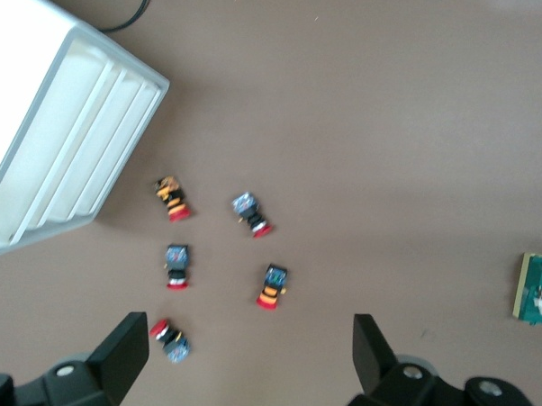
Prompt: What is the depth value of the point at (49, 341)?
[A] 14.3 cm
[B] 66.9 cm
[C] 30.9 cm
[D] 144.6 cm
Response: B

Prompt: In three-dimensional space, how far apart are the point at (126, 378) and the point at (49, 341)?
[A] 68.6 cm
[B] 141.2 cm
[C] 16.2 cm
[D] 33.3 cm
Response: A

Prompt: Depth estimate for the point at (367, 292), please.
[A] 133.3 cm
[B] 31.2 cm
[C] 64.5 cm
Response: C

